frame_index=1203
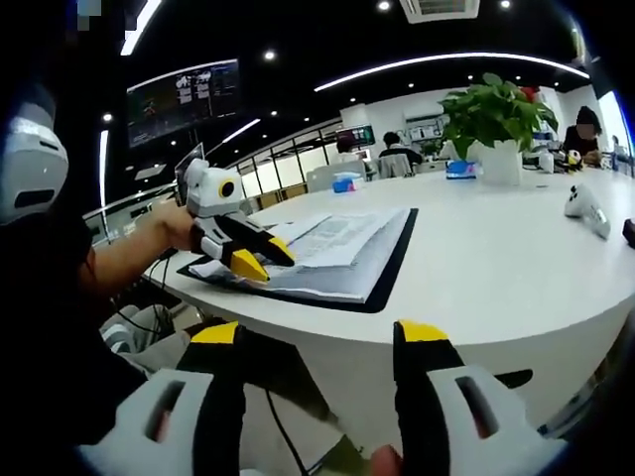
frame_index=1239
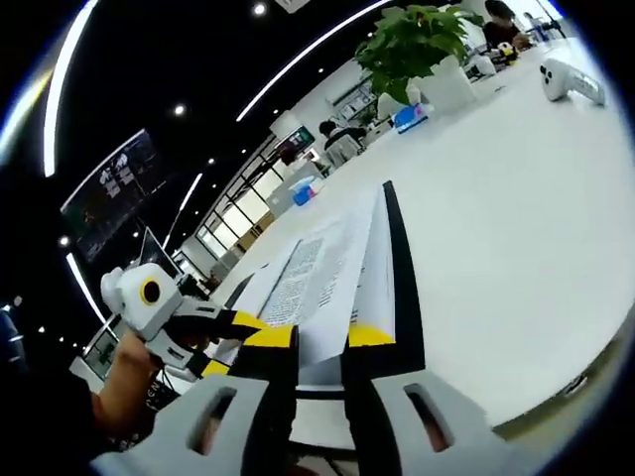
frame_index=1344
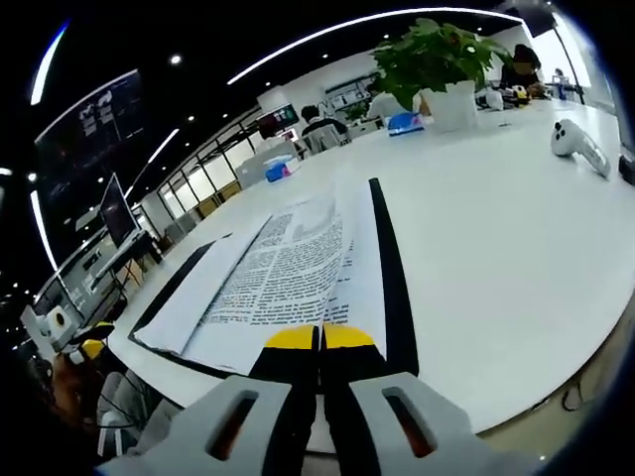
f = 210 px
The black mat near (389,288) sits 13.5 cm from the camera.
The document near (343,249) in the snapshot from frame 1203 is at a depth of 27.7 cm.
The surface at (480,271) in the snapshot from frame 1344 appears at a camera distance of 10.4 cm.
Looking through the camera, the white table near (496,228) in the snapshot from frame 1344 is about 12.1 cm away.
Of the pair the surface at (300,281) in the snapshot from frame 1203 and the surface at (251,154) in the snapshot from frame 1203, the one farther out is the surface at (251,154) in the snapshot from frame 1203.
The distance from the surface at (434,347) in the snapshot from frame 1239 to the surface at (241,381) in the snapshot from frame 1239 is 8.8 cm.
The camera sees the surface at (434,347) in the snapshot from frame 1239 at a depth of 8.1 cm.
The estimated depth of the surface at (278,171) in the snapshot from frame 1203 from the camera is 573.2 cm.
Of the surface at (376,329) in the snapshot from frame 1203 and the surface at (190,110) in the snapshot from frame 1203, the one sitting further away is the surface at (190,110) in the snapshot from frame 1203.
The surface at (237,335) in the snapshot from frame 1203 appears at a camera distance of 9.3 cm.
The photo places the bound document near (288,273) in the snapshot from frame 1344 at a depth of 19.1 cm.
